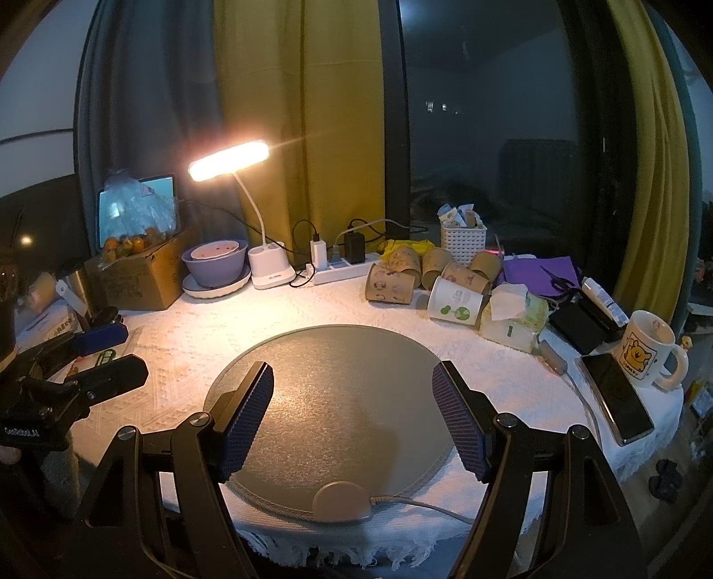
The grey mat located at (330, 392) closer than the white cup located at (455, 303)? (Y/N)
Y
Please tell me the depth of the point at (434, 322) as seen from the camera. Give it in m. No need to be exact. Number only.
0.44
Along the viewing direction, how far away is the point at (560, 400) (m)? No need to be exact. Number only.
0.25
